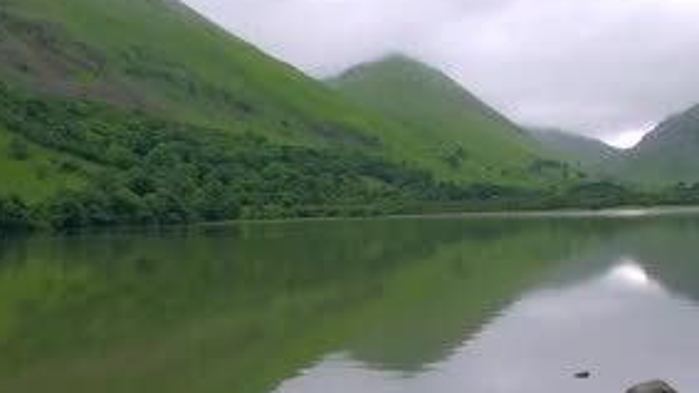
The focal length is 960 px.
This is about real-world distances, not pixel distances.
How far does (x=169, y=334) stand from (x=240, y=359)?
9.05 meters

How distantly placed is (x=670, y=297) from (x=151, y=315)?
32835 mm

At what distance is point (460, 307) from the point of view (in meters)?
58.6

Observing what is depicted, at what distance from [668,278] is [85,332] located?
43737mm

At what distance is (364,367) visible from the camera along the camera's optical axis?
40.0 metres

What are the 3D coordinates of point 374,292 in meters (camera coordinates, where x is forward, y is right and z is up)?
(67.92, 1.80, -6.84)

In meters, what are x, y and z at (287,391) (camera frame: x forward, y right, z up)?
(35.88, -2.28, -7.30)

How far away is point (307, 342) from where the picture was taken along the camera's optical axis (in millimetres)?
46918

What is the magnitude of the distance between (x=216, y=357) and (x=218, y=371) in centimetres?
345

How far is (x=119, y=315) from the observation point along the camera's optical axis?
60228mm

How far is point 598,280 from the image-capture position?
7336 centimetres

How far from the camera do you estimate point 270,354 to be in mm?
43924

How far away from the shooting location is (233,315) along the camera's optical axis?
190 feet

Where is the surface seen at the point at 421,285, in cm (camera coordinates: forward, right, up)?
(7210, 545, -672)

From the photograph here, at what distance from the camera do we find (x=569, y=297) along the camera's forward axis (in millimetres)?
62645

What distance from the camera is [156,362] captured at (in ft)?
141
